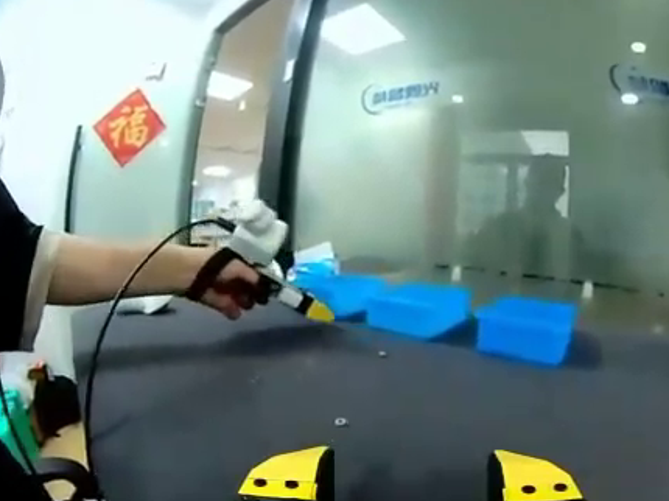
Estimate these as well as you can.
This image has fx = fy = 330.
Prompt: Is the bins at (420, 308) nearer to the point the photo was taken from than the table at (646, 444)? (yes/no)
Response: No.

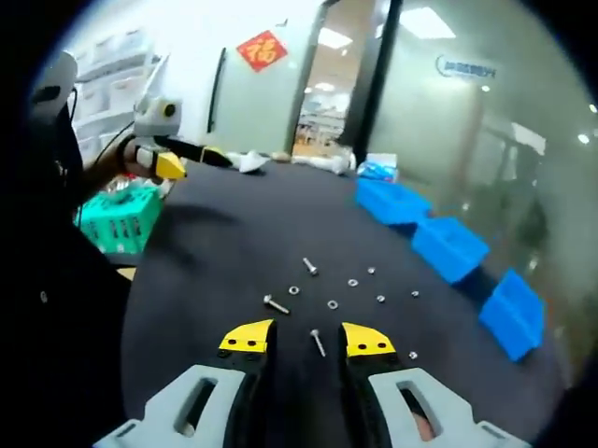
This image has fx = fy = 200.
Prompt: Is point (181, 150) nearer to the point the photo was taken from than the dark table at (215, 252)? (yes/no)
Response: No.

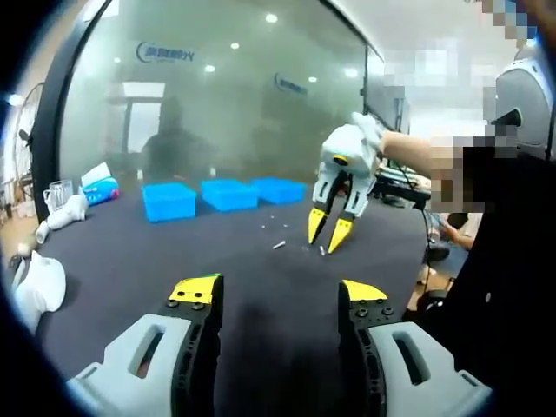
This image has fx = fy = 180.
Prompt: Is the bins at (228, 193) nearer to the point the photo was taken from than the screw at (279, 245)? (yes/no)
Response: No.

